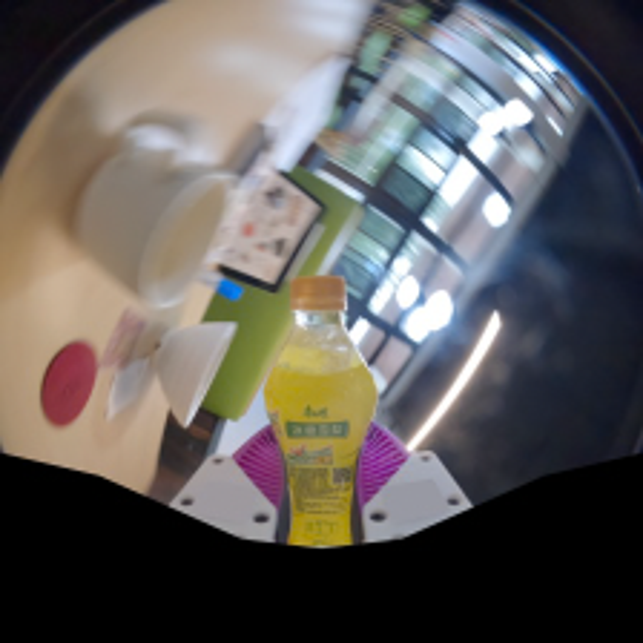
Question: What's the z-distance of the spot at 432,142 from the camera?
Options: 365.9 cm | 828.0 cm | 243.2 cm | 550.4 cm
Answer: 243.2 cm

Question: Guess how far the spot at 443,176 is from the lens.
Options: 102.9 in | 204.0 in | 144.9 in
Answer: 102.9 in

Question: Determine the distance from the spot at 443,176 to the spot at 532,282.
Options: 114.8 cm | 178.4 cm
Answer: 178.4 cm

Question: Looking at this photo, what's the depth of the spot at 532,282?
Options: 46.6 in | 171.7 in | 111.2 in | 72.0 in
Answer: 72.0 in

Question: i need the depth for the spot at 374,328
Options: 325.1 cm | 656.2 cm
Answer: 325.1 cm

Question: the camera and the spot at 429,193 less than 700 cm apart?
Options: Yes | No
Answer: Yes

